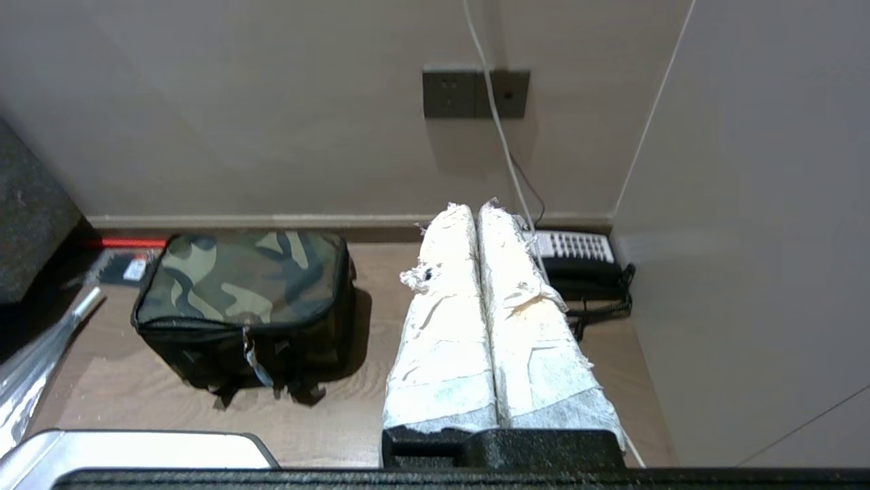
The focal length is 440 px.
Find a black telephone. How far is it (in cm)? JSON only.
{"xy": [587, 274], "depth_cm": 86.3}
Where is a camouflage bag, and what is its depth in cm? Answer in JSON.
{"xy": [242, 317], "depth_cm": 67.6}
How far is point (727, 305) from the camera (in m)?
0.562
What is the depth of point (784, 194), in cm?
46.7
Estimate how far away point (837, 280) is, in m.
0.403
